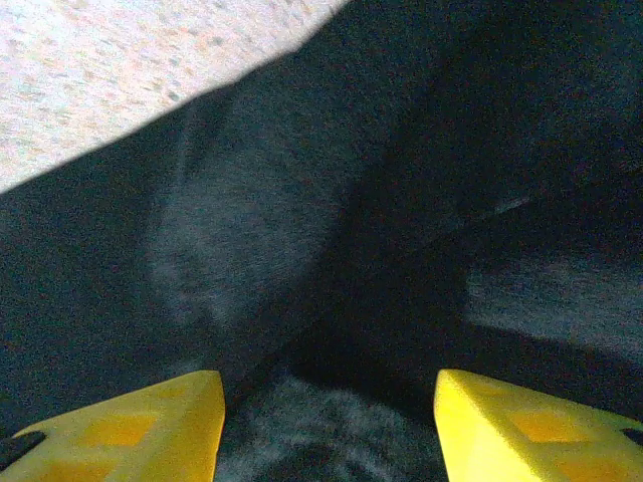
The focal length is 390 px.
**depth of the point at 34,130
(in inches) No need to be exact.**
7 inches, roughly.

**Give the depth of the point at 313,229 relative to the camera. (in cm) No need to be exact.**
I'd estimate 13 centimetres.

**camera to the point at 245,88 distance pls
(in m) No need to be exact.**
Approximately 0.14 metres.

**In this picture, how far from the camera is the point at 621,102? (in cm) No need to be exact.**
Close to 11 centimetres.

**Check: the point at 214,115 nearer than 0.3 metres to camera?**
Yep

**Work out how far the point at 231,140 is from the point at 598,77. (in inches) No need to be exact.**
Roughly 5 inches.

